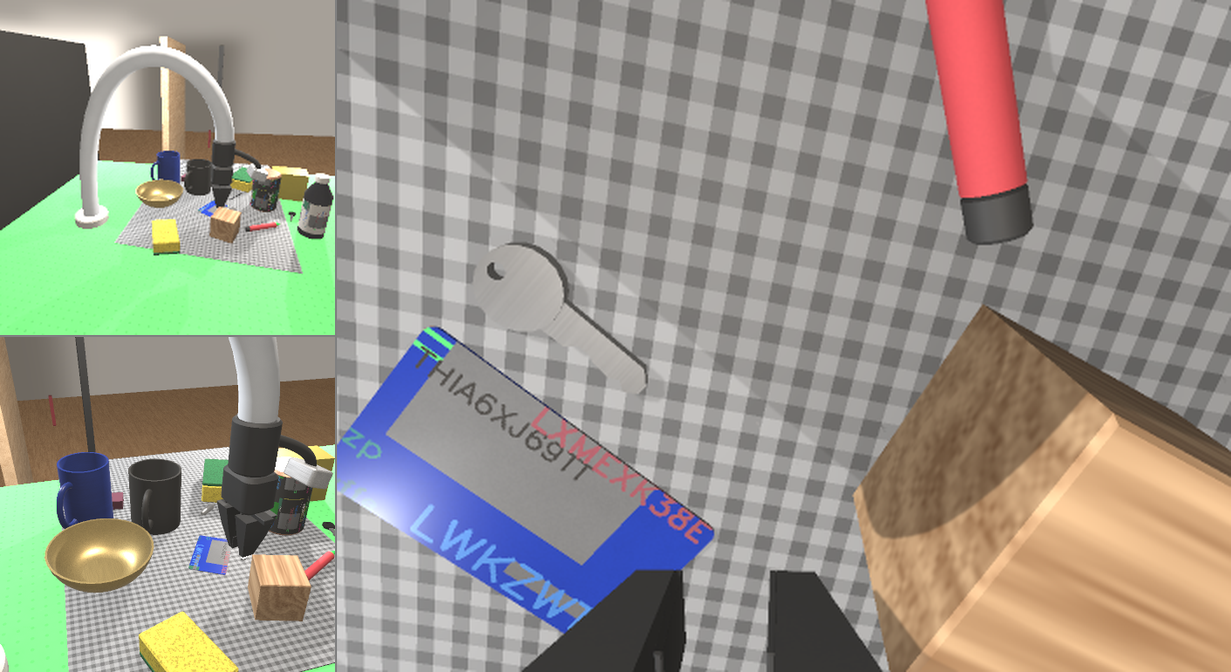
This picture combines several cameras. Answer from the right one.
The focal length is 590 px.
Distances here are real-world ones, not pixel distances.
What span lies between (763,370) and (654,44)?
0.238 feet

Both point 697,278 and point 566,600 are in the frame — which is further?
point 566,600

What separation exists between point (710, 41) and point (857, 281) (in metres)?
0.058

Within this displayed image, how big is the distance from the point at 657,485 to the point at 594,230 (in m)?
0.065

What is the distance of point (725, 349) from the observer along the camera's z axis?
13.8 cm

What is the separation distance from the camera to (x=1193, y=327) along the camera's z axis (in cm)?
13.7

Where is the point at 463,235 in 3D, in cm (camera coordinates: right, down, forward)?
(-7.0, -2.2, 12.9)

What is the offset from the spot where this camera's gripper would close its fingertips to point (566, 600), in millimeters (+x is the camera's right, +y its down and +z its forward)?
(-48, 22, 51)

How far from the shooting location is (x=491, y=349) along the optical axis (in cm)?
13.7

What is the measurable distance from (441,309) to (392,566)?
0.076m

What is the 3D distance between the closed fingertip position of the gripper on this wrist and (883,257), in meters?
0.078

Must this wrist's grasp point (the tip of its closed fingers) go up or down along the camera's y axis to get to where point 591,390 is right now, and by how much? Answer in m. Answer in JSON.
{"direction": "up", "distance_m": 0.037}

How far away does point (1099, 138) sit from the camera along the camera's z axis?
0.404 feet

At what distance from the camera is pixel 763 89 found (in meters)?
0.120

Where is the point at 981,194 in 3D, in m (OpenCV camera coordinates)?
(0.039, -0.027, 0.115)

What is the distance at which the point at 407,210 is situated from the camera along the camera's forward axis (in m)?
0.127

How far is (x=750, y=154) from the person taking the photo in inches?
4.87

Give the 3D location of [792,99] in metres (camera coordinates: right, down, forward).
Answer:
(0.002, -0.048, 0.120)

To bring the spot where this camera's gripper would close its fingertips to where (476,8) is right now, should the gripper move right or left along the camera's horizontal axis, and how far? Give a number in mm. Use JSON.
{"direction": "left", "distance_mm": 49}

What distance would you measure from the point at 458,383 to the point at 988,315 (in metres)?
0.123

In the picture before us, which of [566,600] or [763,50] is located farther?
[566,600]

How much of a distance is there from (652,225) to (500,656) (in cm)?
13.2

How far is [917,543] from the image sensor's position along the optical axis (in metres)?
0.111

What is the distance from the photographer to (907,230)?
0.129m
